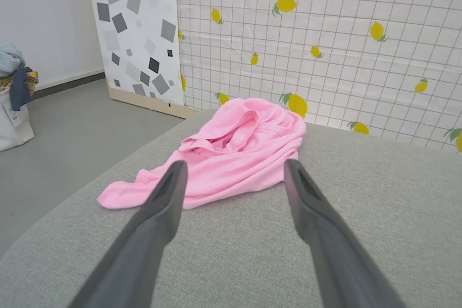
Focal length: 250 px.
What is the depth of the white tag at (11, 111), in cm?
104.8
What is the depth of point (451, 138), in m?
0.800
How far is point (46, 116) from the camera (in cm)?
135.5
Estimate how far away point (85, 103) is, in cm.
150.4
